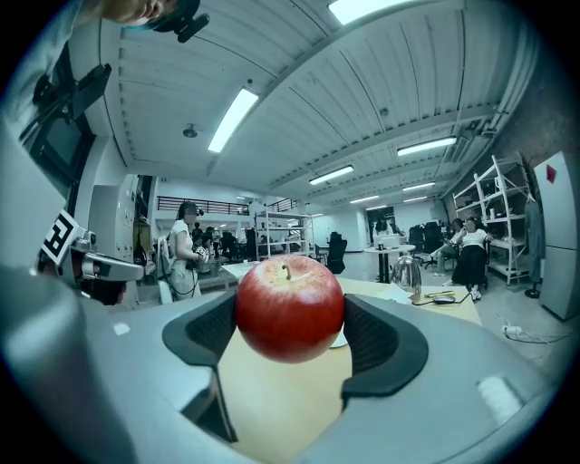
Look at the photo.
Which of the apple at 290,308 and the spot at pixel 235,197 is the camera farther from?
The spot at pixel 235,197.
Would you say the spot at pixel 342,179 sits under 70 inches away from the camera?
Nope.
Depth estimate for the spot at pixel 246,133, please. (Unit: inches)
76.9 inches.
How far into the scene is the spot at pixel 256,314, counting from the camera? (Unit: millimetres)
62 millimetres.
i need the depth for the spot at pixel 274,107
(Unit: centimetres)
150.8 centimetres.
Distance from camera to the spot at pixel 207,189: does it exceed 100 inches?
Yep.
